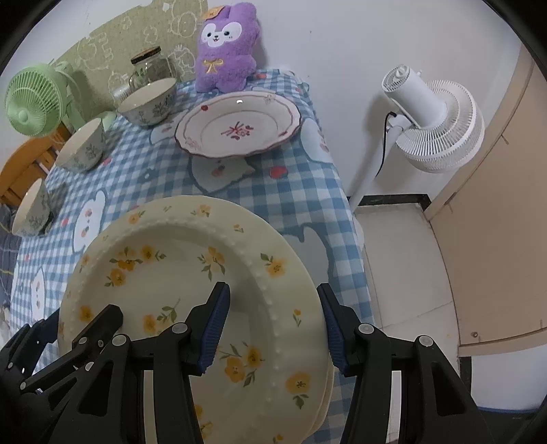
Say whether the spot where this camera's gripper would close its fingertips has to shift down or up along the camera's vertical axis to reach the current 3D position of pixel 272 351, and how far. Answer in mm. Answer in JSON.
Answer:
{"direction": "down", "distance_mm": 19}

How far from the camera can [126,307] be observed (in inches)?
5.02

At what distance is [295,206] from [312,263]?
0.066m

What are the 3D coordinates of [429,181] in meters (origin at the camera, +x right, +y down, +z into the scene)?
(0.844, -0.287, 0.875)

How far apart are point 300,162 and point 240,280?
0.613 feet

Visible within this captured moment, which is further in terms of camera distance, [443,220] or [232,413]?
[443,220]

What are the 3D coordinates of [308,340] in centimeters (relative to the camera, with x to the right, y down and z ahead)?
(1.7, 4.9, 8.9)

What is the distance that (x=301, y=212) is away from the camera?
220 mm

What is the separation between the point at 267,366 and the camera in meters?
0.089

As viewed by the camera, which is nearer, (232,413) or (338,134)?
(232,413)

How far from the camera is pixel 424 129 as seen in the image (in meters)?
0.366

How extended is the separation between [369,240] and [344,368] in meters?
1.029

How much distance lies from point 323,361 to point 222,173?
232mm

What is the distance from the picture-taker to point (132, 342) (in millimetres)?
66

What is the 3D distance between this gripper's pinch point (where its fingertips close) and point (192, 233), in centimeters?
6.6

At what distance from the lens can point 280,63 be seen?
0.399m

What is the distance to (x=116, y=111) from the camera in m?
0.393

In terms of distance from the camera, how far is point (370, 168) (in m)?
0.570

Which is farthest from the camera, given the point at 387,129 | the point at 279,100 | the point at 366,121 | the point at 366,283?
the point at 366,121

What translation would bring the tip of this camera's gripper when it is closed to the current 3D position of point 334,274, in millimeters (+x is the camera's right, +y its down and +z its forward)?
(58, 1, 60)

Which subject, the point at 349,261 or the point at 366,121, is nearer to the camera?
the point at 349,261

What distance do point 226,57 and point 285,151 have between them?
25.0cm

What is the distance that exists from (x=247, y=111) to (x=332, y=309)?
12.85 inches

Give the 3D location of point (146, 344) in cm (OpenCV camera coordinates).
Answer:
(-5.2, 4.6, 6.8)

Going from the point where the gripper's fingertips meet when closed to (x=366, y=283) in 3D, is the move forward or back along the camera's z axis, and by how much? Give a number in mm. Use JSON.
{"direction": "forward", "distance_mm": 56}

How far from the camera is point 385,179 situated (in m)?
0.878

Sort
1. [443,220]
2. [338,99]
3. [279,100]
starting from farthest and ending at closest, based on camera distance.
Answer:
1. [443,220]
2. [338,99]
3. [279,100]
